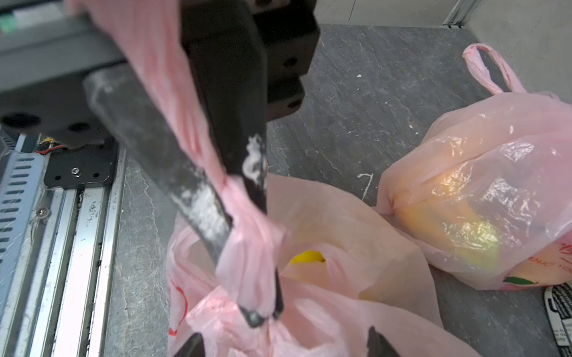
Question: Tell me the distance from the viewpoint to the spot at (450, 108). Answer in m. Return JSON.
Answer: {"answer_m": 0.484}

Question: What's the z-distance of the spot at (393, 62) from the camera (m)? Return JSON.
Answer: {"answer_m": 0.529}

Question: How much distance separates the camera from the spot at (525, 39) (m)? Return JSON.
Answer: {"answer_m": 0.551}

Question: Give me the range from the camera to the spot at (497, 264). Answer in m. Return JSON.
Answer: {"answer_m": 0.235}

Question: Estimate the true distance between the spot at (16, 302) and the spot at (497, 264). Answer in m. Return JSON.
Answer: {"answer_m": 0.448}

